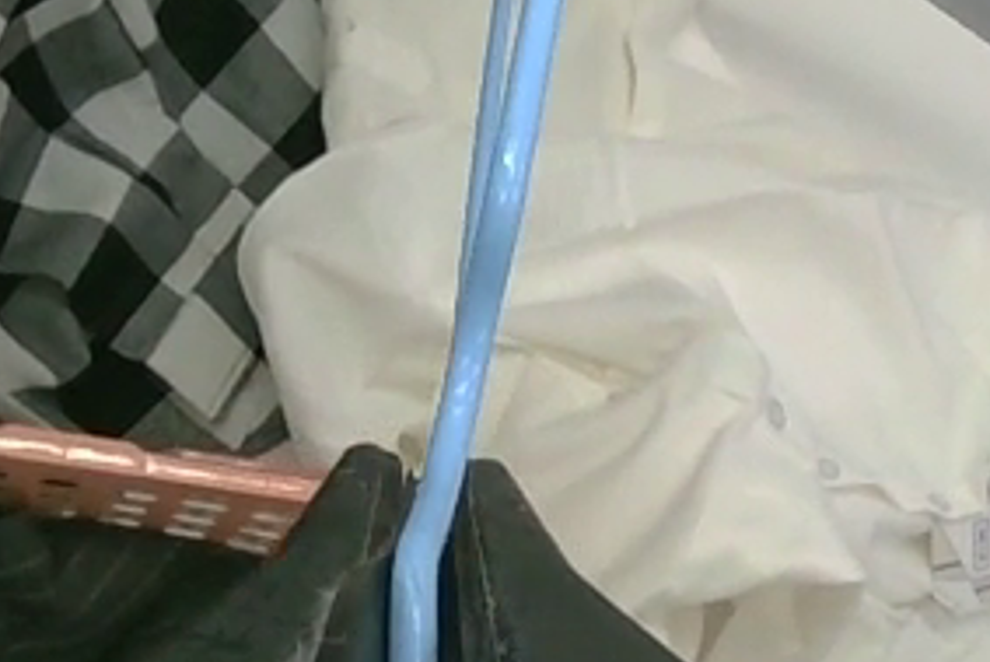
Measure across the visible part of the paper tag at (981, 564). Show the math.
Actual span ≈ 4.7 cm
Edges: (981, 513), (981, 611)
Span in pixels = 611 - 513 = 98 px
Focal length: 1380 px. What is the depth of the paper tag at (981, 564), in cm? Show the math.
Depth = focal length × actual span / span in pixels = 1380 × 4.7 / 98 = 66.2 cm
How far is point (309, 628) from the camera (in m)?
0.09
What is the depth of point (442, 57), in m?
0.66
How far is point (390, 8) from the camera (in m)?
0.64
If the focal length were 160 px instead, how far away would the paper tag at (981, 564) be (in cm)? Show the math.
Depth = focal length × actual span / span in pixels = 160 × 4.7 / 98 = 7.7 cm
